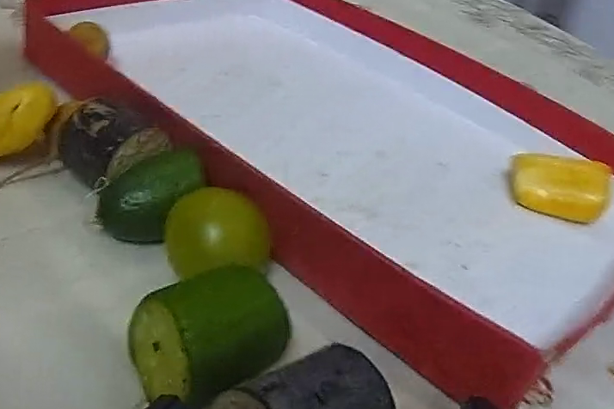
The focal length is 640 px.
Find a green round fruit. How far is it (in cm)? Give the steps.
Pixel: (217, 230)
Edges: (163, 235), (267, 226)
Span in pixels = sqrt((267 - 163)^2 + (235 - 226)^2) = 104 px
Actual span ≈ 3.5 cm
Distance = focal length * actual span / span in pixels = 640 * 3.5 / 104 = 21.5 cm
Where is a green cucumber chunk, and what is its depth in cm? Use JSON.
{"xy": [212, 329], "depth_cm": 16.4}
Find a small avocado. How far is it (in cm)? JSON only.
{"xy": [150, 196], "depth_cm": 21.4}
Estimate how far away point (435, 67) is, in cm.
36.6
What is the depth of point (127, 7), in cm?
36.3
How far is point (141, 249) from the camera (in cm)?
22.4
